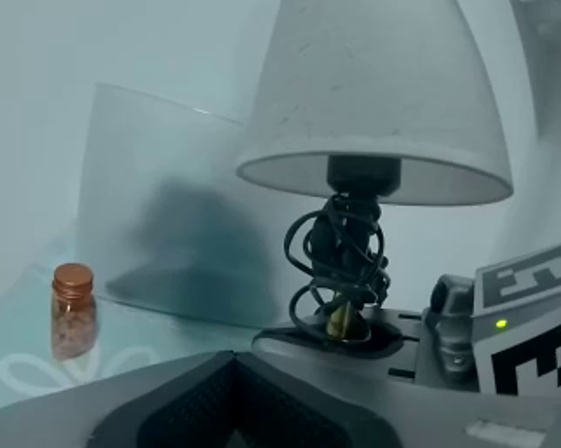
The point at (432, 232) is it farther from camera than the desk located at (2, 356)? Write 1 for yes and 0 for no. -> 1
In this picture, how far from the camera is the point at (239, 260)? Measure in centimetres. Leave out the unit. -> 28.5
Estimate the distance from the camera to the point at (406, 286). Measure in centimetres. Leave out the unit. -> 62.0
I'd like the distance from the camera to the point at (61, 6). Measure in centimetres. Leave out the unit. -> 24.8
